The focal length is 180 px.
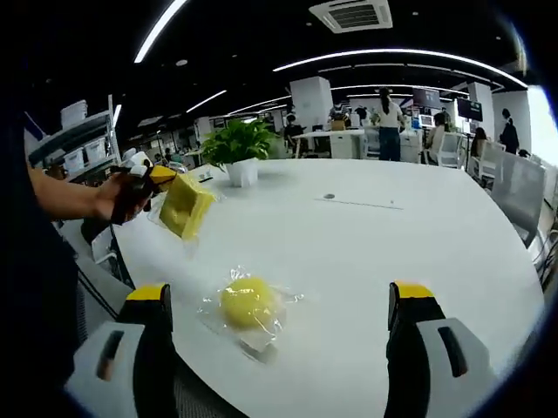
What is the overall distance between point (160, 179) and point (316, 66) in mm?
5393

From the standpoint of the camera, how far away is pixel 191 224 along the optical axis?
0.243m

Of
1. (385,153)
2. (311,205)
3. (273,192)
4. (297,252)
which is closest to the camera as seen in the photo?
(297,252)

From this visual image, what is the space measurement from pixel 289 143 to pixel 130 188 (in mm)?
4578

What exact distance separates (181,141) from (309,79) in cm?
468.8

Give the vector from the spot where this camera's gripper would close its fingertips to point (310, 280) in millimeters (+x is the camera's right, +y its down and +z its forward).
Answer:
(43, 79, 177)

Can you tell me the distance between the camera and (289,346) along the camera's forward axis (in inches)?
7.74

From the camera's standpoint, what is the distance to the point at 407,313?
60 millimetres

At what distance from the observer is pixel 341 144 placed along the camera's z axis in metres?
2.975

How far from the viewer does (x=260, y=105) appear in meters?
5.408

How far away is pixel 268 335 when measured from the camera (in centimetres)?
21.0

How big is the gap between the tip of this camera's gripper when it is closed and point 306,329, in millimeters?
154

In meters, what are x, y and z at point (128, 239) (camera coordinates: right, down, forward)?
(-0.632, 0.140, 0.563)

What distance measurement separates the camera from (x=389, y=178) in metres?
0.682

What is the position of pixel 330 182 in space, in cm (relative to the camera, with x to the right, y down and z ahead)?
(20.9, -9.6, 73.6)

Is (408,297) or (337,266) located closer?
(408,297)

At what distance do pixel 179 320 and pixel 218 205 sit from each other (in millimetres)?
512

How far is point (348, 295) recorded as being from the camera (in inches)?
10.11

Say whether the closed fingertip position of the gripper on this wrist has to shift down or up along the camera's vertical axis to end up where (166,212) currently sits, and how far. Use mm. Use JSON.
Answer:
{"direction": "up", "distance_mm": 45}

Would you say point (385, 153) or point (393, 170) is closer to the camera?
point (393, 170)

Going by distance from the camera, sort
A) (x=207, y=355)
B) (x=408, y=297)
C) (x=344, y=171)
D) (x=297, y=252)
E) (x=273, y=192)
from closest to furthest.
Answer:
(x=408, y=297), (x=207, y=355), (x=297, y=252), (x=273, y=192), (x=344, y=171)

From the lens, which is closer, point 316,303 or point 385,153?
point 316,303

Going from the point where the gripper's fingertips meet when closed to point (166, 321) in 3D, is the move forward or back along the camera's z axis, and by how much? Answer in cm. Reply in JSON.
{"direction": "back", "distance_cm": 6.2}

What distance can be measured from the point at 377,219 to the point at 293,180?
0.476 meters

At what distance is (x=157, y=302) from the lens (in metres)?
0.068

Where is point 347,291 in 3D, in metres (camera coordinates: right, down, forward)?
(0.111, 0.142, 0.265)

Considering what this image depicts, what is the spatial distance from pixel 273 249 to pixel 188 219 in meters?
0.220
